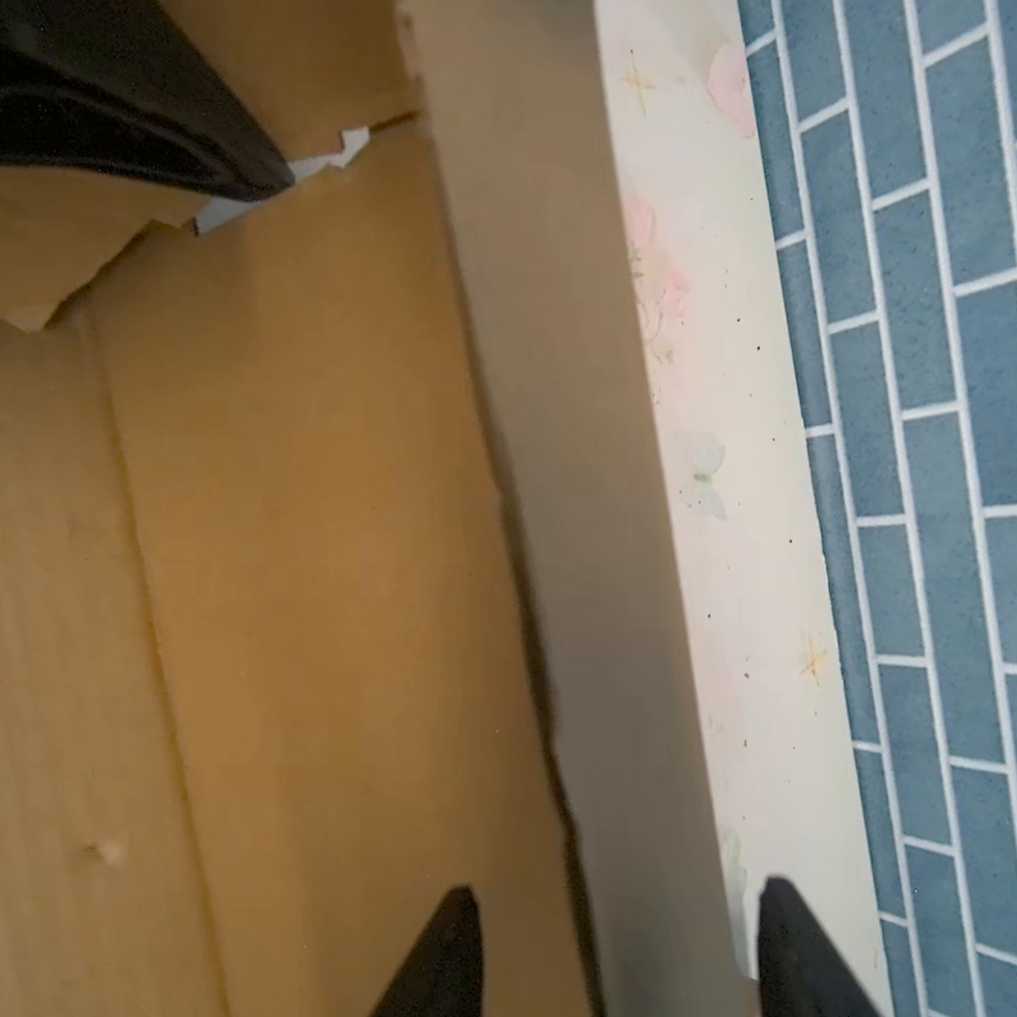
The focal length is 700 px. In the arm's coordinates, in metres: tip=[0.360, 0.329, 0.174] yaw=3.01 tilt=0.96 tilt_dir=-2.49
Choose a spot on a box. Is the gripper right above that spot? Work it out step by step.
Box: pixel (140, 615)
Where the gripper would land: (603, 920)
Error right in the image ≈ -0.022 m
Error up in the image ≈ 0.041 m
Image right, in the arm's axes = (cos(yaw), sin(yaw)) = (cos(3.01), sin(3.01)) = (-0.991, 0.131)
Image up, in the arm's axes = (-sin(yaw), cos(yaw)) = (-0.131, -0.991)
Move = error right * image right + error up * image up = -0.022 * (-0.991, 0.131) + 0.041 * (-0.131, -0.991) = (0.016, -0.044) m
Target = tip + move = (0.360, 0.329) + (0.016, -0.044) = (0.376, 0.285) m
Length of the move = sqrt(0.016^2 + (-0.044)^2) = 0.047 m
Lined up (within 0.02 m)? 0.047 >= 0.02, so no
